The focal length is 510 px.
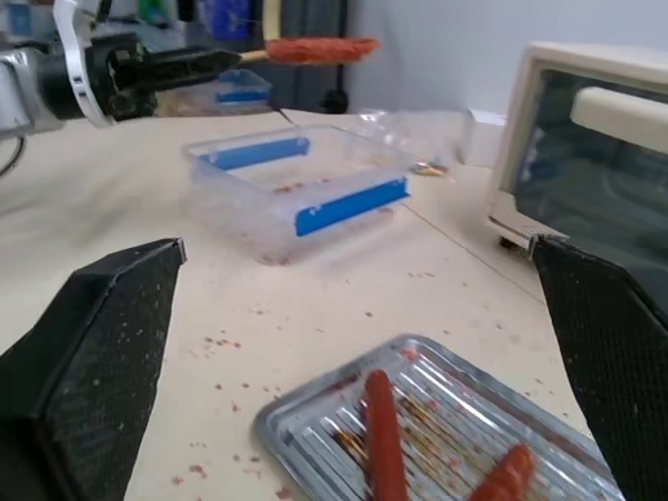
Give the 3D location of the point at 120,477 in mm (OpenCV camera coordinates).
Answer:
(-30, 32, 73)

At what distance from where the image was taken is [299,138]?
1.828ft

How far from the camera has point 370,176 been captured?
466mm

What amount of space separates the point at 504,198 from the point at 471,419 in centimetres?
23.5

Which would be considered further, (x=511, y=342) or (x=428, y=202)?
(x=428, y=202)

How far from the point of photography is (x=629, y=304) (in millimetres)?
72

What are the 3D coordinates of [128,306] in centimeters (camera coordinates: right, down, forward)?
(-3.1, 0.8, 7.7)

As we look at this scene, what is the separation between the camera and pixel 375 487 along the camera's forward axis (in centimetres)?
23.7

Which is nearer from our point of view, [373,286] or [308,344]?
[308,344]

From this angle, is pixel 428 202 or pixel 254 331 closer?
pixel 254 331

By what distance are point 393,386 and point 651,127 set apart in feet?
0.786

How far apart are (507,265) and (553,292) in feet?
1.317

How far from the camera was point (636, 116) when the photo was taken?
0.336m

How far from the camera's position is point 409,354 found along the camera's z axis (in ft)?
1.111

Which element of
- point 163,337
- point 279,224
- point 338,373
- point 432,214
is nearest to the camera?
point 163,337

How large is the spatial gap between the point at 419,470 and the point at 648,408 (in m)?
0.211

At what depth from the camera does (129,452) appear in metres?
0.076

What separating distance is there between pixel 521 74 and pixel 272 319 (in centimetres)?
29.4

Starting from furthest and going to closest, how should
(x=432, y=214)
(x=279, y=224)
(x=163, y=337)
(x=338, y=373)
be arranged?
(x=432, y=214) → (x=279, y=224) → (x=338, y=373) → (x=163, y=337)

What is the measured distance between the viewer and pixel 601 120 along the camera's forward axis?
1.157 ft

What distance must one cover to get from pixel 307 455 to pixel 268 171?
1.124 ft

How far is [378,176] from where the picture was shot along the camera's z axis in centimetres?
47.0

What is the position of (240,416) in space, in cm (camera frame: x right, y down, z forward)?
(-5.0, 8.9, 28.0)
